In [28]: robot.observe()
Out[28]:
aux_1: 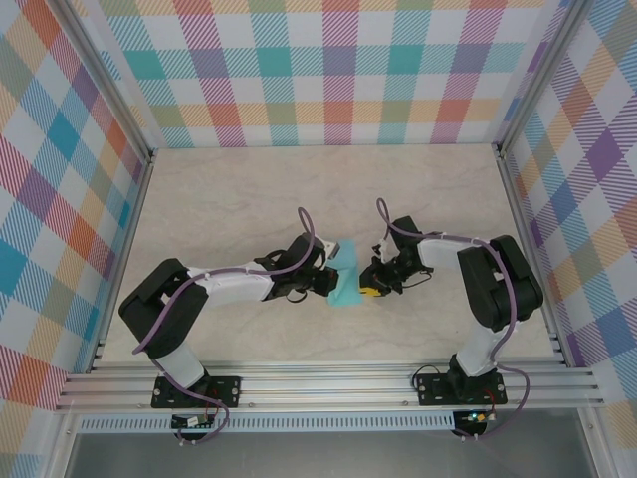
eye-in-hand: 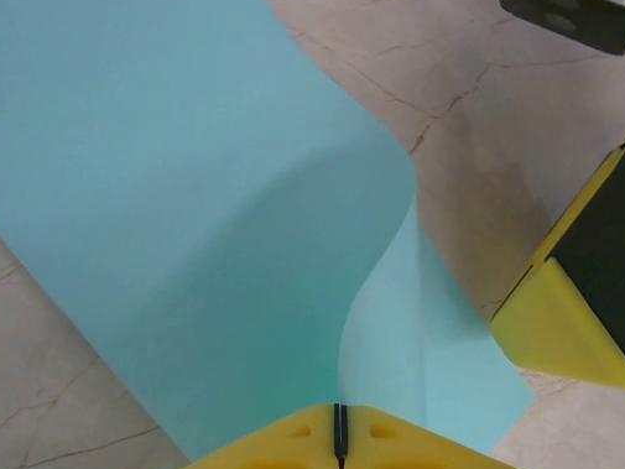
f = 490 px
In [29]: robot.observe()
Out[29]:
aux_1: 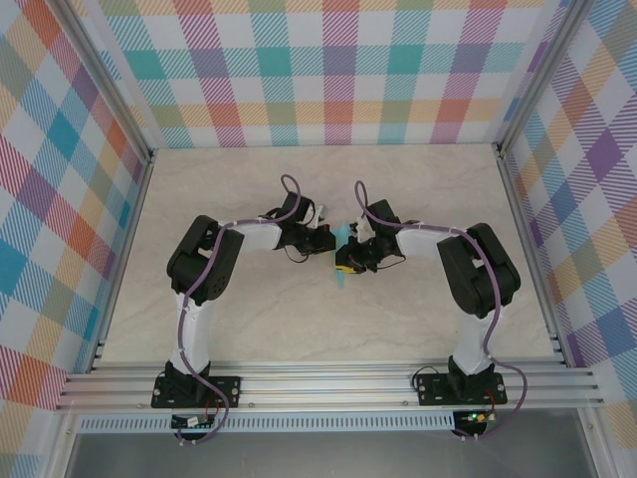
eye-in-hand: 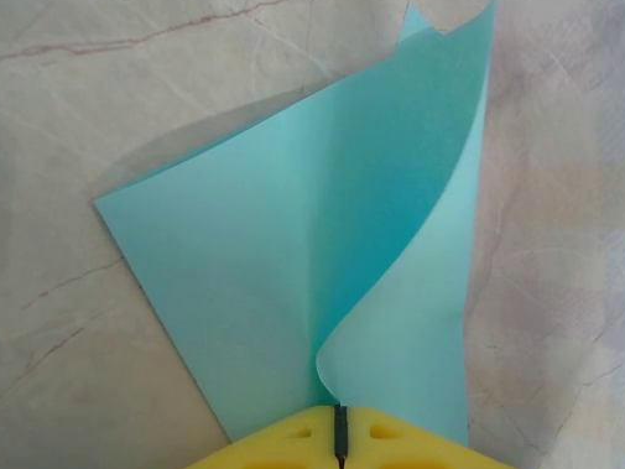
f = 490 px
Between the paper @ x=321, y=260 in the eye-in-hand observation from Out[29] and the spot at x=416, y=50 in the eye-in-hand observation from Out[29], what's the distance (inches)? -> Roughly 2.0 in.
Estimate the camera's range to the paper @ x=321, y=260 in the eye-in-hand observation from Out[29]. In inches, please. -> Roughly 3.5 in.
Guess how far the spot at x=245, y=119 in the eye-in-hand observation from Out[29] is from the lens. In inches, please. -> Roughly 3.1 in.
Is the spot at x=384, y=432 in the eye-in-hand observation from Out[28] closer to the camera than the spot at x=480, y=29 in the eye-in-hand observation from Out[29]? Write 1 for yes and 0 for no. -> 1
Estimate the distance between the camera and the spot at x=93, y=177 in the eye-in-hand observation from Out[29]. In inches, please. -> Roughly 2.6 in.
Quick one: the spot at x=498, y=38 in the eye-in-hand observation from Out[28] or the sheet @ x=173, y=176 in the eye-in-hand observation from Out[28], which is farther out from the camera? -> The spot at x=498, y=38 in the eye-in-hand observation from Out[28].
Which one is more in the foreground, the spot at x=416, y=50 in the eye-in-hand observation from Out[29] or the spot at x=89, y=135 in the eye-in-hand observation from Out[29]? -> The spot at x=89, y=135 in the eye-in-hand observation from Out[29].
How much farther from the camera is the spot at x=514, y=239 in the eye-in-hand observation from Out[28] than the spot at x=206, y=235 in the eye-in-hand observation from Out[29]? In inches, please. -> 3.5 in.
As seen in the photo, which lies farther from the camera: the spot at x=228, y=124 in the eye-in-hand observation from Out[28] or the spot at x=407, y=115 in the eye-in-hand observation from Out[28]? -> The spot at x=407, y=115 in the eye-in-hand observation from Out[28].
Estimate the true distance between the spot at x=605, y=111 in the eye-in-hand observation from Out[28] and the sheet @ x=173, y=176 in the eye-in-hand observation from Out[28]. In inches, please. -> Roughly 6.8 in.
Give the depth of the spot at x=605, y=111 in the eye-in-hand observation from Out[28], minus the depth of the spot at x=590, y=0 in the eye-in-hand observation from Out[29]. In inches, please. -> 1.2 in.
